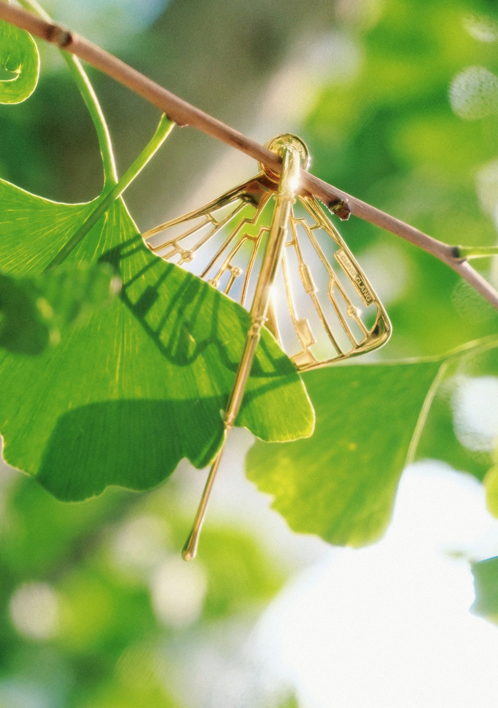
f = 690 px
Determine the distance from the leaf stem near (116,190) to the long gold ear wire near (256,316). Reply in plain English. Around 3.0 cm, point to point.
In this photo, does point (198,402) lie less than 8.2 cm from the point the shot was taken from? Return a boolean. False
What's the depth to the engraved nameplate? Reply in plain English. 10.3 cm from the camera.
